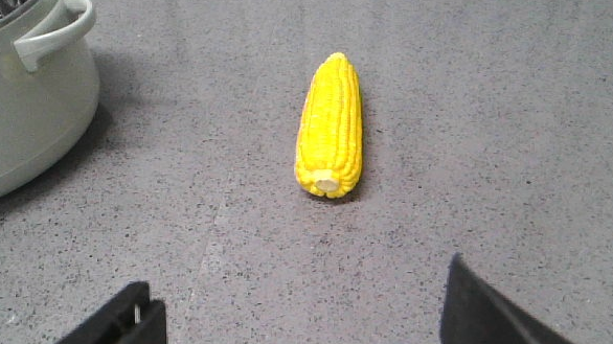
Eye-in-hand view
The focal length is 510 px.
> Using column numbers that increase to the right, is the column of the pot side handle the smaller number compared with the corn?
yes
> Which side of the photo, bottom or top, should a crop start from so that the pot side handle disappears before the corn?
top
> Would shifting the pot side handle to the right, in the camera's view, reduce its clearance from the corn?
yes
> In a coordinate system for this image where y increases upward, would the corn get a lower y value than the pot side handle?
yes
